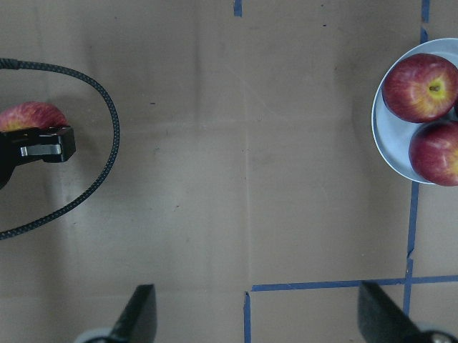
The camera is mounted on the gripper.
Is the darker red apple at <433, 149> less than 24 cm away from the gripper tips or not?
No.

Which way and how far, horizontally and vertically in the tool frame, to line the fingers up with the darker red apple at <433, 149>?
Right 22.6 cm / up 6.0 cm.

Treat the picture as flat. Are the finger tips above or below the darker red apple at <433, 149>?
Below.

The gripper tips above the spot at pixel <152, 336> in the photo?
Yes.

